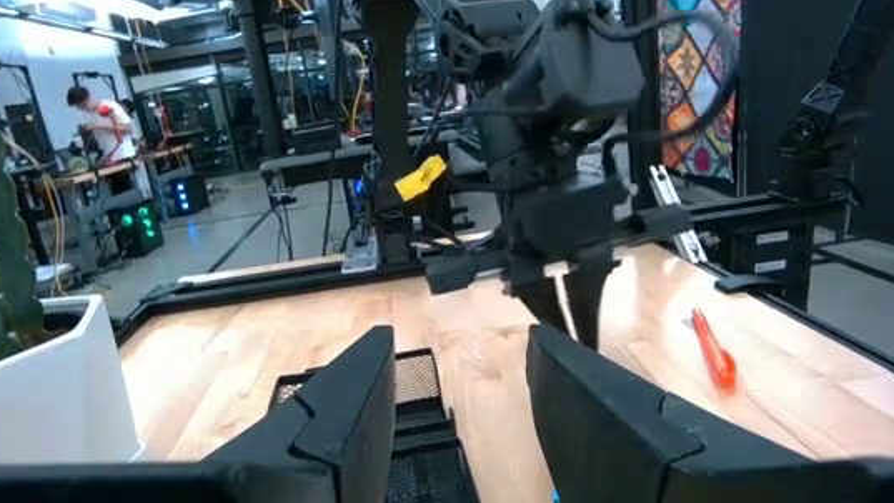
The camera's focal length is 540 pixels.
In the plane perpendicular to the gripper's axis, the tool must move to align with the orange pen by 0.240 meters to the right and 0.177 meters down.
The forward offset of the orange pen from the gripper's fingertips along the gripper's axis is 0.273 meters.
